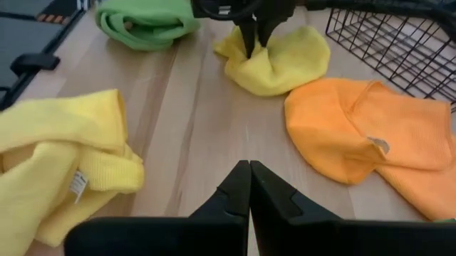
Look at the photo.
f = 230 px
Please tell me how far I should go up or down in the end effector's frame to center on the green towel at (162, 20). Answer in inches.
Up: 3 in
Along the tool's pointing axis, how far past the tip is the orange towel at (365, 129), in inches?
7 in
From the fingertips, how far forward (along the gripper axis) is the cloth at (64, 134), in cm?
7 cm
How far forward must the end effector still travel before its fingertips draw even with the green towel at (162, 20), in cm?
27 cm
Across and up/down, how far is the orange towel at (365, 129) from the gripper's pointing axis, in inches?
Right: 6 in, down: 2 in
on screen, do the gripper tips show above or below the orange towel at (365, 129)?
Below
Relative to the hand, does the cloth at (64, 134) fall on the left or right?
Left
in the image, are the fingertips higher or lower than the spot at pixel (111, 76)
Lower
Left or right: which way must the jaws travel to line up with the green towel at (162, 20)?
Left
